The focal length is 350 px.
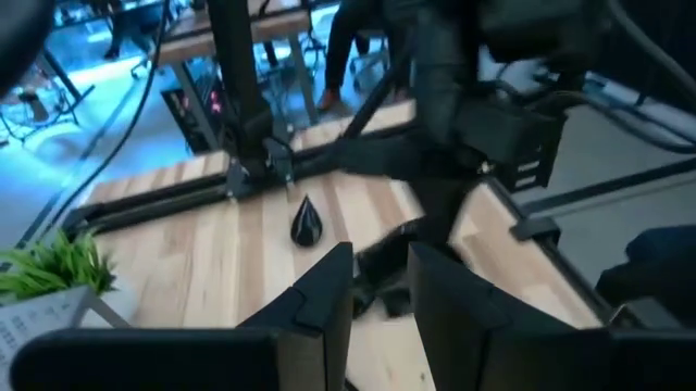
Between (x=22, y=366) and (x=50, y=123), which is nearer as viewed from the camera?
(x=22, y=366)

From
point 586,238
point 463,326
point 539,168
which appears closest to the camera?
point 463,326

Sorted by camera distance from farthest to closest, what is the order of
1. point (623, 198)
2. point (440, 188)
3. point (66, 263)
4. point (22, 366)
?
point (623, 198)
point (66, 263)
point (440, 188)
point (22, 366)

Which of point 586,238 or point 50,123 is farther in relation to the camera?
point 50,123

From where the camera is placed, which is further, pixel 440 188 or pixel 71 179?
pixel 71 179

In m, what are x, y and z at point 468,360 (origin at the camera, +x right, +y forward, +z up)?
(0.022, 0.066, -0.030)

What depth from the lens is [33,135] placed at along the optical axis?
348.9 cm

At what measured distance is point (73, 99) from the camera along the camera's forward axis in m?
3.82

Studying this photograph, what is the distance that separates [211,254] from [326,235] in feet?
0.60

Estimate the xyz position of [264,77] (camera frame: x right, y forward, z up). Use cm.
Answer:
(-72.4, 297.3, 102.9)

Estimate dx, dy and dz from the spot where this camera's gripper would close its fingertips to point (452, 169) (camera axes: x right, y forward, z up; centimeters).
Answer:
(7.5, 18.1, 4.3)

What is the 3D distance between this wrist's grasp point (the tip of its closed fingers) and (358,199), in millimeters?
478

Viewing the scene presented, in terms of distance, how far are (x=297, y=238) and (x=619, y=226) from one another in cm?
155.7

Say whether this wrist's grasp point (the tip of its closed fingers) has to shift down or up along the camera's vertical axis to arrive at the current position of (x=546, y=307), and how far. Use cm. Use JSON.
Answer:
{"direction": "down", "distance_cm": 10.3}

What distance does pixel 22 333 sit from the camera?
1.047 feet

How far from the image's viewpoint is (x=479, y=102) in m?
0.27

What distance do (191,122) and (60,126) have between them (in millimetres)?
2235

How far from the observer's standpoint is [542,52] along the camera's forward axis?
238 millimetres

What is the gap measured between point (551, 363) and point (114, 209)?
79.0 centimetres

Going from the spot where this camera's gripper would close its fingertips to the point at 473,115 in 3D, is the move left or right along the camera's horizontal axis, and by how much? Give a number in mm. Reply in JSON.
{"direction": "right", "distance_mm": 84}

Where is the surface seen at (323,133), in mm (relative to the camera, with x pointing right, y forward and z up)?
(-58, 766, 144)

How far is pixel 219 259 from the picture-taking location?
541 mm

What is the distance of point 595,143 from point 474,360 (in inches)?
90.92

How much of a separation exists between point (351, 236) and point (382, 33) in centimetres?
252.4

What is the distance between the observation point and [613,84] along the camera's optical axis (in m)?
2.29

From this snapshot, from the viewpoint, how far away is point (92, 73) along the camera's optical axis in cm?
409.2

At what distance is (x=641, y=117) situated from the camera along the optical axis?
2014 millimetres
